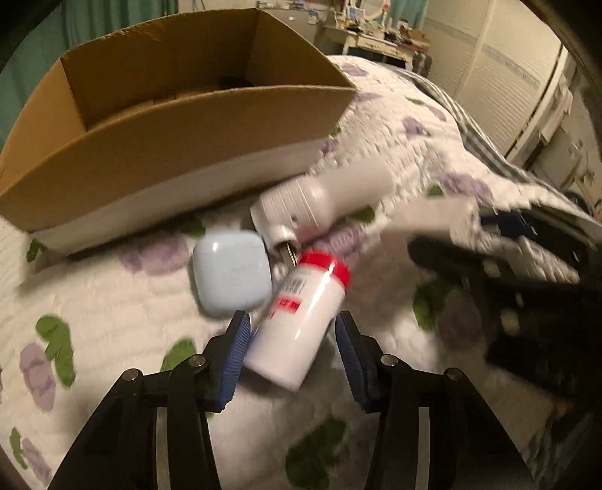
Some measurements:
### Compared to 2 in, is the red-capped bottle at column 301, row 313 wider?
No

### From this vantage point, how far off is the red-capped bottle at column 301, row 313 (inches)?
4.2 in or so.

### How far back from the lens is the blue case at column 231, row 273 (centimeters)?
11.7 cm, roughly.

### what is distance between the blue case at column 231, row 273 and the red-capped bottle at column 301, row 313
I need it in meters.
approx 0.041 m

